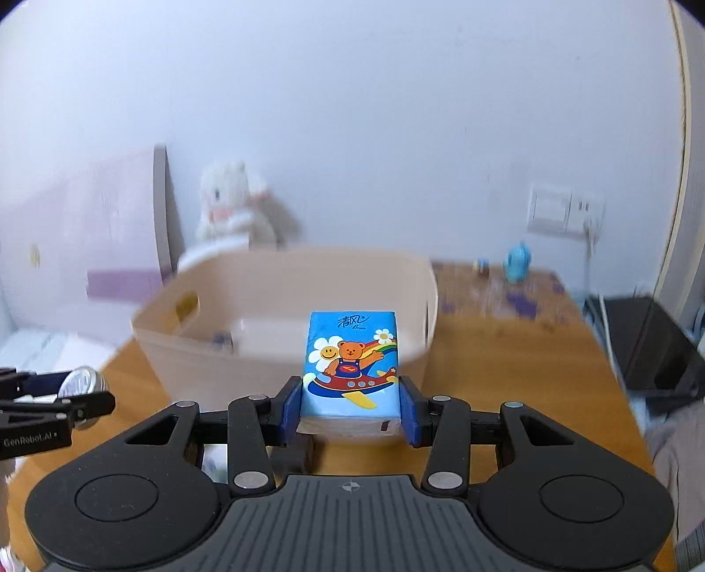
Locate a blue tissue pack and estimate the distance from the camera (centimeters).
<351, 365>, 13.3 cm
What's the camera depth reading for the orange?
I'd need a view that shows the orange, and this one doesn't.
